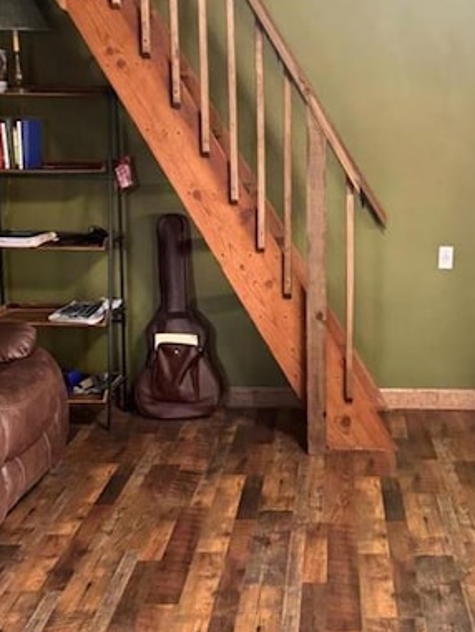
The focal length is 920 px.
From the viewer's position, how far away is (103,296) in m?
4.83

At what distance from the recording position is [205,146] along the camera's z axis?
12.8ft

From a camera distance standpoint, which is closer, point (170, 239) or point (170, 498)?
point (170, 498)

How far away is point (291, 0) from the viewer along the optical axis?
4.44m

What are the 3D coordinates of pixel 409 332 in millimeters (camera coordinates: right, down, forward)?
(883, 84, 4667)

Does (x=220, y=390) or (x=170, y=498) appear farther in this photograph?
(x=220, y=390)

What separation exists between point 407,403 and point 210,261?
126 centimetres

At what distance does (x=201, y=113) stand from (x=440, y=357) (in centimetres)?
180

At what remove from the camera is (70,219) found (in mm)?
4792

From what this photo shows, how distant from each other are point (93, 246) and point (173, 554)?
5.74 feet

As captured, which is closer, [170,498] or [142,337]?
[170,498]

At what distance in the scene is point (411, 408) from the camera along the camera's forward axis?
15.5 ft

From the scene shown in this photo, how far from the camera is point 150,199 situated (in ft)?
15.5

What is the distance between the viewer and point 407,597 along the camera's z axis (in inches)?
113

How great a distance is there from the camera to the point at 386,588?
115 inches

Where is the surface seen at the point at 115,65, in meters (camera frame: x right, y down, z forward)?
(-0.51, -1.06, 3.88)

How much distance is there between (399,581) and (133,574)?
0.86 meters

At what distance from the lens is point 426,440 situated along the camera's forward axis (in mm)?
4260

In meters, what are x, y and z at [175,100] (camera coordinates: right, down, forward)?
(-0.26, -0.92, 3.88)

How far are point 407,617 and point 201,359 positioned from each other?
206cm

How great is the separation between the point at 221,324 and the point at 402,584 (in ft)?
6.82
